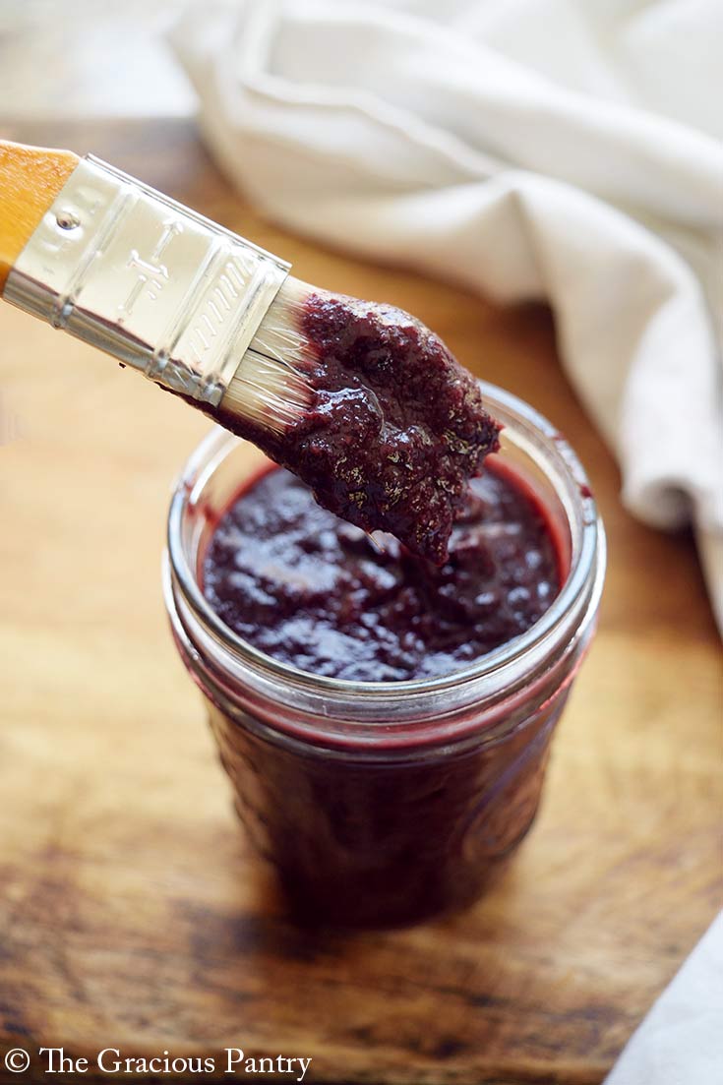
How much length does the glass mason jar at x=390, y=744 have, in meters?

It's about 0.096 meters long.

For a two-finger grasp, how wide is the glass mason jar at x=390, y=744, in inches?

I'd estimate 2.7 inches.

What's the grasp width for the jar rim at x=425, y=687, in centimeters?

Just about 7.2 centimeters.

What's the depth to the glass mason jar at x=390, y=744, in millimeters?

The depth is 271 millimeters.

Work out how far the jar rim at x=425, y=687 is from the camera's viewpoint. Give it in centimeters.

26.1 centimeters from the camera.

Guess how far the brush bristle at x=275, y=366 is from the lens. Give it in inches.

Approximately 10.1 inches.

